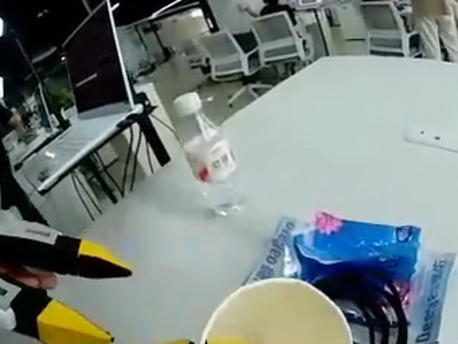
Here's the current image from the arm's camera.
Sorting the white power strip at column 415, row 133 and the bottle at column 204, row 143 by pixel x in descending order, which comes first, the bottle at column 204, row 143 or the white power strip?
[A] the bottle [B] the white power strip
[B] the white power strip
Which way, right or left in the camera's view, would the white power strip move if kicked on the side turned toward the bottle at column 204, row 143?
[A] right [B] left
[A] right
